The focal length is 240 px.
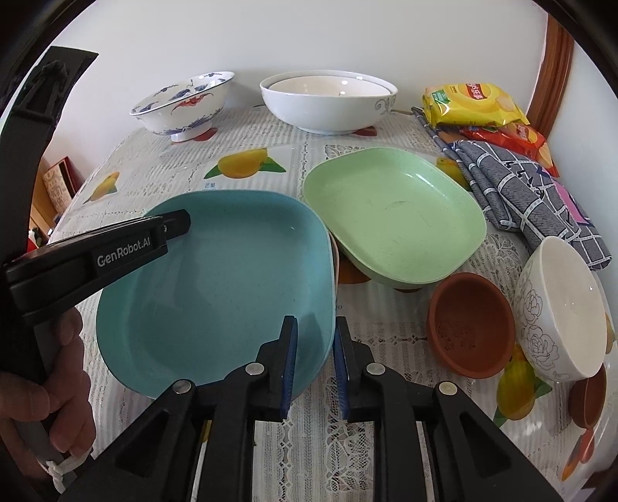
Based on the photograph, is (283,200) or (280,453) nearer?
(280,453)

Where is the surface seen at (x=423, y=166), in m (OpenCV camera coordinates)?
(0.111, -0.099, 0.209)

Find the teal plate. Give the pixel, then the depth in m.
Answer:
(216, 285), 0.147 m

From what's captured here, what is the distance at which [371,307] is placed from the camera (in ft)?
0.515

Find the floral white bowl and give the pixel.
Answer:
(559,313)

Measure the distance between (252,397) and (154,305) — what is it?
0.113 metres

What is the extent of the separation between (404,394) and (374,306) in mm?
96

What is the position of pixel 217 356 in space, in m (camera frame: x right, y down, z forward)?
(-0.057, 0.055, 0.125)

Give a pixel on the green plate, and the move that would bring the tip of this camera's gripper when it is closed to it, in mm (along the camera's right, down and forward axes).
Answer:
[393, 216], offset (71, -79, 74)

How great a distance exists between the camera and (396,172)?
227 millimetres

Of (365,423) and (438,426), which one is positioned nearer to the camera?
(438,426)

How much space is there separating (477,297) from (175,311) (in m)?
0.205

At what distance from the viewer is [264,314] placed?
0.457ft

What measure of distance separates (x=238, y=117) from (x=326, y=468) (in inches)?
18.03

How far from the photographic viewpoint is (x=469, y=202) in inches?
7.04

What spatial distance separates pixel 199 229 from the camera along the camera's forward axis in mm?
162

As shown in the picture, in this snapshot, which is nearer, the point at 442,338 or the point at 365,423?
the point at 365,423

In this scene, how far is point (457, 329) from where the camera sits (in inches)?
5.58

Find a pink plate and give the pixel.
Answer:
(335, 256)

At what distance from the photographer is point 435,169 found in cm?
20.1

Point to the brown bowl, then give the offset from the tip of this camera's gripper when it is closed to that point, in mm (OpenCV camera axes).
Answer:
(469,328), offset (111, 10, 12)

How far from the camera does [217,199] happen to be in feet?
0.520
